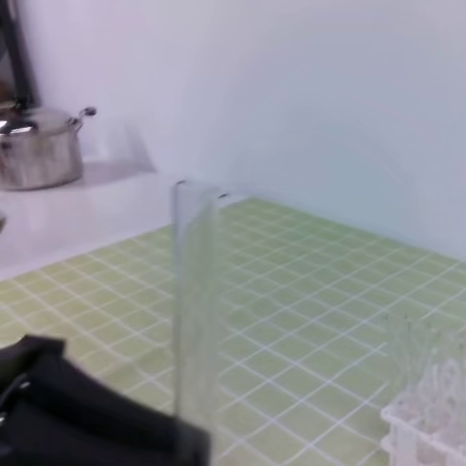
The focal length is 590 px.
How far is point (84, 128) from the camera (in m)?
1.574
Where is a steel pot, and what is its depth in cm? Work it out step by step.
Location: (40, 149)
Opposite edges: (48, 109), (48, 186)
Size in the image = 186 - 109 = 77 px
True size ≈ 17.9 cm
Depth = focal length × true size / size in the image = 590 × 17.9 / 77 = 137.2 cm
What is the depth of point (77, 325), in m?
0.725
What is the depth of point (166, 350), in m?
0.668
